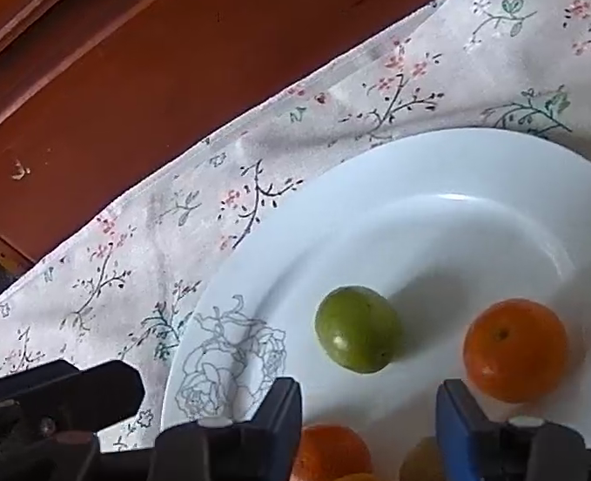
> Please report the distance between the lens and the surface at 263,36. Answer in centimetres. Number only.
34.0
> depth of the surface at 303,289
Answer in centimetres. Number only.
27.8
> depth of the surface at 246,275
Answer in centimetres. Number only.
29.4
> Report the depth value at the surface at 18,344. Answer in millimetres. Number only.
408
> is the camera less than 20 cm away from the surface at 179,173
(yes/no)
no
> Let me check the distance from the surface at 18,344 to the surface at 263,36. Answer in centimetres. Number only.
25.6
